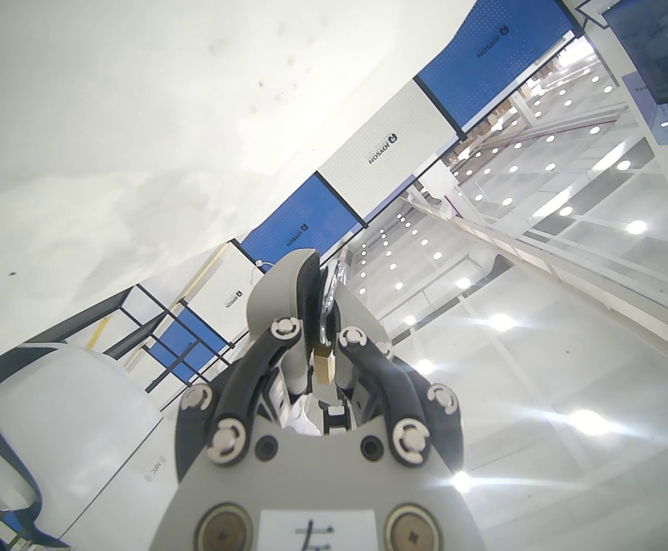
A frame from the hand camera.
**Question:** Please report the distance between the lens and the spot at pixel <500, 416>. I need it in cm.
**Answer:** 585.8 centimeters

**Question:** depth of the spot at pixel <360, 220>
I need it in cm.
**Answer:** 325.7 centimeters

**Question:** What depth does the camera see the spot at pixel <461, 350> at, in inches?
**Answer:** 290.5 inches

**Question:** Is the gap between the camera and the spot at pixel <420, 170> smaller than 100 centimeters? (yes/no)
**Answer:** no

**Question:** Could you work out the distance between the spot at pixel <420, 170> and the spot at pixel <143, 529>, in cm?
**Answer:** 336.1 centimeters

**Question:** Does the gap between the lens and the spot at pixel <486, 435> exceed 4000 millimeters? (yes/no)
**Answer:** yes

